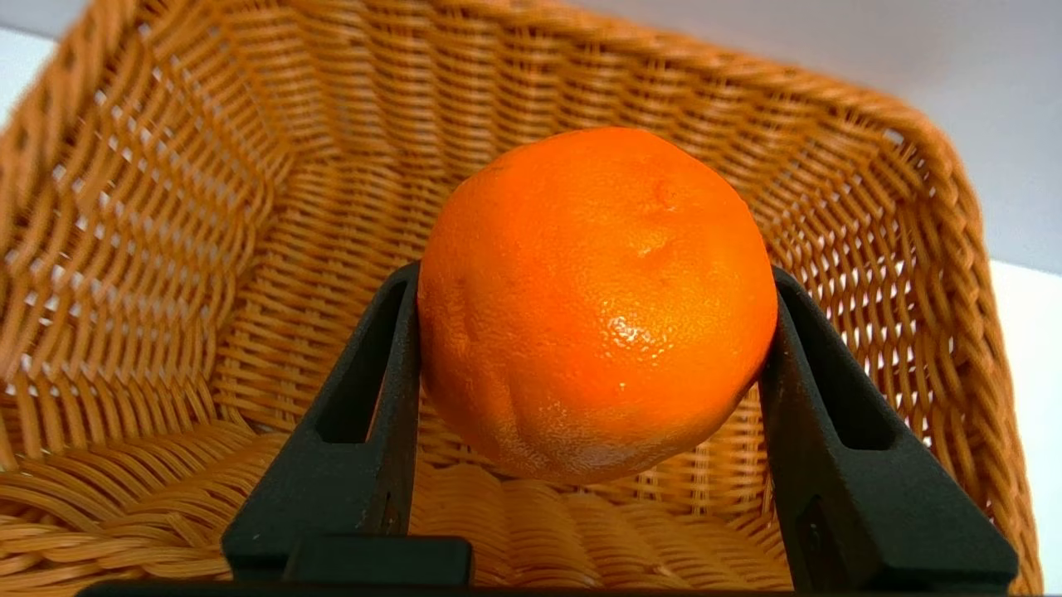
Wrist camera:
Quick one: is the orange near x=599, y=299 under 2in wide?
No

